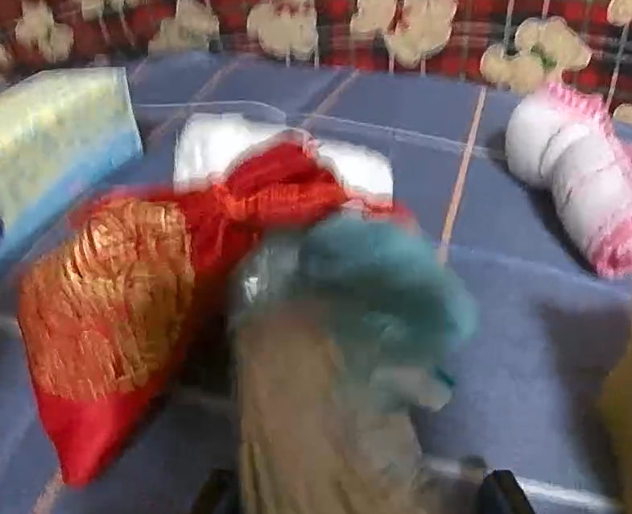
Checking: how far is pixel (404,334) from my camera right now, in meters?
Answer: I'd estimate 0.110 m.
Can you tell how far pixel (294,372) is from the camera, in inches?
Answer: 4.2 in or so.
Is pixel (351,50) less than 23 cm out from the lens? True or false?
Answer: False.
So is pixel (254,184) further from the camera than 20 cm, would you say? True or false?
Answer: False.
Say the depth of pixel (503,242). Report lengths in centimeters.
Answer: Looks like 19.7 cm.
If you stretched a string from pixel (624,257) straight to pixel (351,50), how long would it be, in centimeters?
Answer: Roughly 26.9 cm in a straight line.
